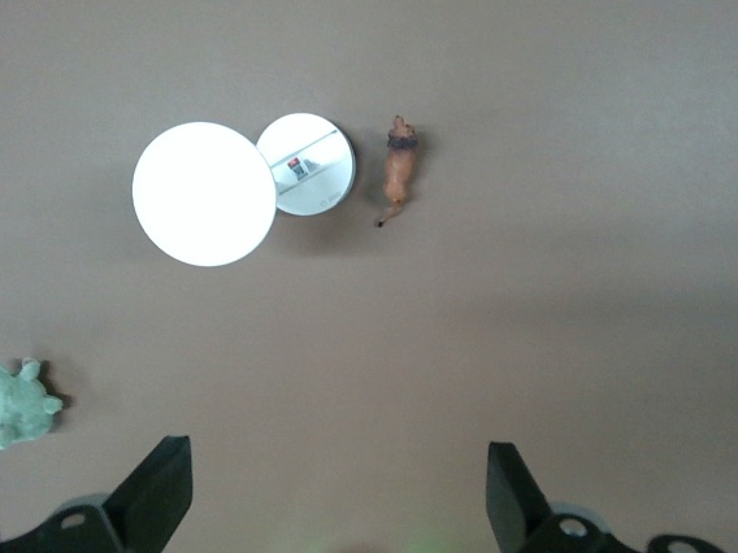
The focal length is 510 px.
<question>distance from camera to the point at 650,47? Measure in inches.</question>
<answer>22.4</answer>
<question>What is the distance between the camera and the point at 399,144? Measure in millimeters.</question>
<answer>543</answer>
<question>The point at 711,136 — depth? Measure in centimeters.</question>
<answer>58.3</answer>
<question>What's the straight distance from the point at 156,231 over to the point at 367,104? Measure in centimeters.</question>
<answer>30.6</answer>
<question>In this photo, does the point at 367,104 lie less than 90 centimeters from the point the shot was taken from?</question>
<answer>Yes.</answer>
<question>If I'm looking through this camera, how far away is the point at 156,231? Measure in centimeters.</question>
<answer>41.9</answer>
